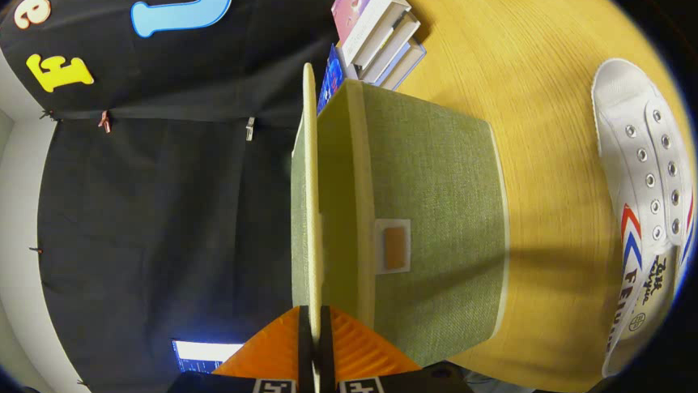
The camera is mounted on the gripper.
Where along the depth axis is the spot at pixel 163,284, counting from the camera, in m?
0.864m
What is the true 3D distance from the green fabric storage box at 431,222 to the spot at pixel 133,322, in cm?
133.2cm
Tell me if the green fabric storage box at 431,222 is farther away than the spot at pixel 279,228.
no
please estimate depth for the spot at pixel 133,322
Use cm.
76.4cm
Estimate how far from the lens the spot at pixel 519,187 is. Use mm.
225mm
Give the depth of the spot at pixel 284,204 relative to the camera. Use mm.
1068mm
